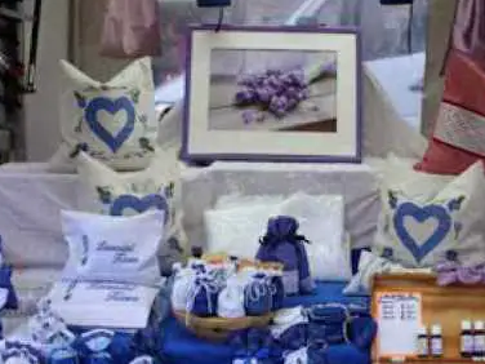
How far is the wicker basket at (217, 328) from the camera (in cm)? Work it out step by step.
Edges: (174, 316), (273, 318)
True size ≈ 29.8 cm
Size in pixels = √((273 - 174)² + (318 - 316)²) = 99 px
Focal length ≈ 1050 px
Distance from the camera = focal length × true size / size in pixels = 1050 × 29.8 / 99 = 316.1 cm
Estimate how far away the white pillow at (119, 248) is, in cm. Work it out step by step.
Edges: (62, 231), (165, 231)
True size ≈ 34.3 cm
Size in pixels = 165 - 62 = 103 px
Distance from the camera = focal length × true size / size in pixels = 1050 × 34.3 / 103 = 349.7 cm
